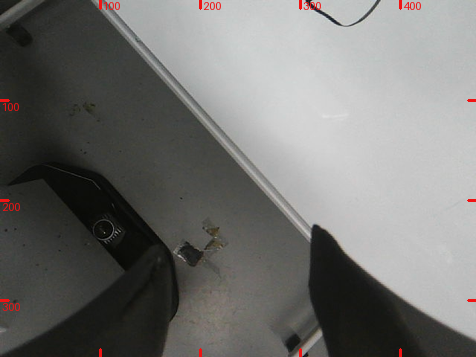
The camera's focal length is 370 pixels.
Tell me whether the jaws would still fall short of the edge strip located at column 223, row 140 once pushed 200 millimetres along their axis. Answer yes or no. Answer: yes
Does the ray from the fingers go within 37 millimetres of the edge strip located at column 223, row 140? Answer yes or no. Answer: no
